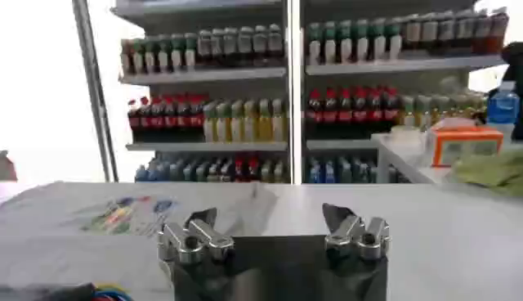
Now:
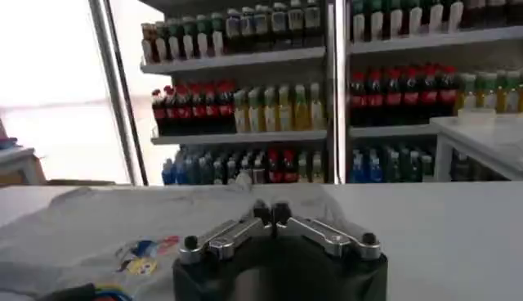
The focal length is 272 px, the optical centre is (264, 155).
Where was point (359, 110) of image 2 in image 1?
[314, 124]
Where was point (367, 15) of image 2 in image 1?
[322, 42]
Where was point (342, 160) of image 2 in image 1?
[299, 169]
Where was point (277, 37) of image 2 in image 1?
[243, 57]
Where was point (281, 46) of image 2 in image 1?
[247, 65]
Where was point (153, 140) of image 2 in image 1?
[127, 146]
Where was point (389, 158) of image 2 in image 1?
[342, 168]
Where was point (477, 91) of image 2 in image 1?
[415, 112]
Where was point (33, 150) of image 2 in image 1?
[6, 152]
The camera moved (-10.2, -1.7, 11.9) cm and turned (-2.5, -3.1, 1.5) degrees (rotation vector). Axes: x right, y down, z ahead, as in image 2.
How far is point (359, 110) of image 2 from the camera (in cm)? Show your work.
Same point in image 1: (314, 124)
Lens distortion: small
With the camera's turn undone = (314, 124) rotated by (2.5, 3.1, -1.5) degrees = (329, 110)
Disparity in x = 329 - 359 = -30 px
Pixels from centre = 329 - 264 = 65 px
Depth = (focal length * move right - pixels from centre * move ahead) / disparity = (272 * (-10.2) - 65 * 11.9) / (-30) = (-2774.4 - 773.5) / (-30) = -3547.9 / (-30) = 118.3 cm
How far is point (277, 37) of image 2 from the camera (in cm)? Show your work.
Same point in image 1: (243, 57)
Lens distortion: small
With the camera's turn undone = (243, 57) rotated by (2.5, 3.1, -1.5) degrees = (255, 44)
Disparity in x = 255 - 277 = -22 px
Pixels from centre = 255 - 264 = -9 px
Depth = (focal length * move right - pixels from centre * move ahead) / disparity = (272 * (-10.2) - (-9) * 11.9) / (-22) = (-2774.4 - (-107.1)) / (-22) = -2667.3 / (-22) = 121.2 cm
